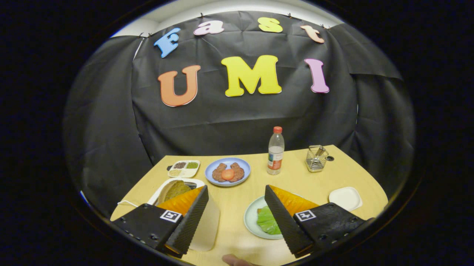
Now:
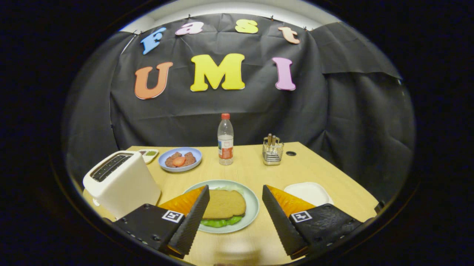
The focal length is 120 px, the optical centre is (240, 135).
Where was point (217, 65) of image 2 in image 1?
[251, 67]
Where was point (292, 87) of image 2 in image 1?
[326, 89]
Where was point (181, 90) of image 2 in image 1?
[215, 96]
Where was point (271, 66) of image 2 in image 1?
[304, 68]
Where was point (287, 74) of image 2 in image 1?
[320, 76]
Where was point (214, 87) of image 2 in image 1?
[251, 91]
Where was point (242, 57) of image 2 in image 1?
[275, 58]
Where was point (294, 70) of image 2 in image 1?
[326, 71]
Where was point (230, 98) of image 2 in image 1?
[267, 102]
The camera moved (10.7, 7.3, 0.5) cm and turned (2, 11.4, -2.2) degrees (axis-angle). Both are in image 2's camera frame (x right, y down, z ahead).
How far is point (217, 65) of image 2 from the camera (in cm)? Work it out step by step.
In image 1: (251, 67)
Lens distortion: too large to triangulate
Depth by eye ~ 64.9 cm
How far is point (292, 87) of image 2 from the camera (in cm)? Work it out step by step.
In image 1: (326, 89)
Lens distortion: too large to triangulate
Depth by eye ~ 75.7 cm
